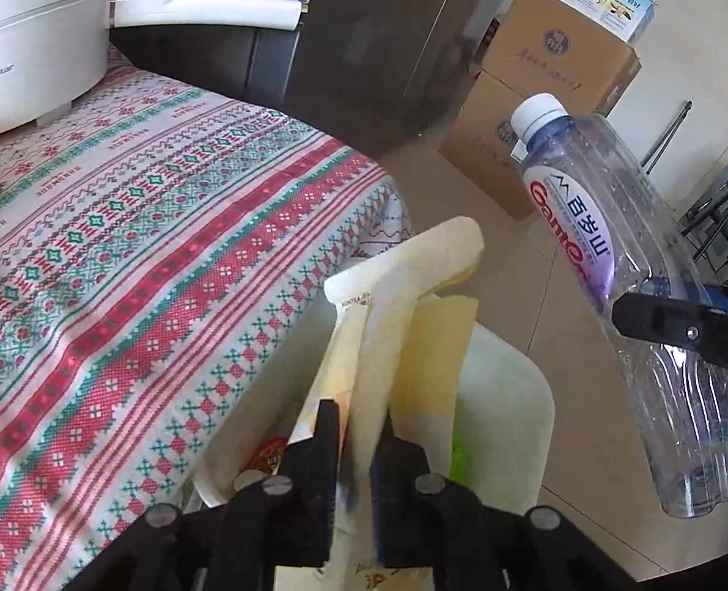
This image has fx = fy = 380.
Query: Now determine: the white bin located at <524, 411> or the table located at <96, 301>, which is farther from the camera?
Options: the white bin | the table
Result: the white bin
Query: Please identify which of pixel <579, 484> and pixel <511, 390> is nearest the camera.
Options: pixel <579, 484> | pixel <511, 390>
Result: pixel <511, 390>
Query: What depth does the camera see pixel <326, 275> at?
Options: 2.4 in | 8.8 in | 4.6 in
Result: 8.8 in
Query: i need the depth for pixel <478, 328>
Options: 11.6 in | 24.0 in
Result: 11.6 in
